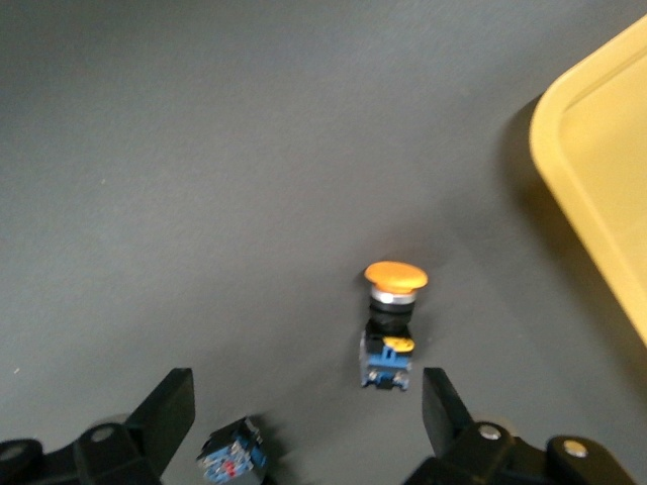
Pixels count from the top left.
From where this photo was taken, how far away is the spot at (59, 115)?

around 25.4 cm

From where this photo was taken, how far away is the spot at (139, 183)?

around 26.3 cm

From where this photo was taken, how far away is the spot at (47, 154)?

around 26.0 cm

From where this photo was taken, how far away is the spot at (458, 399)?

around 12.5 cm

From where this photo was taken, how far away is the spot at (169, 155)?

around 25.8 cm

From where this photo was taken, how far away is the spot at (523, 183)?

around 25.4 cm

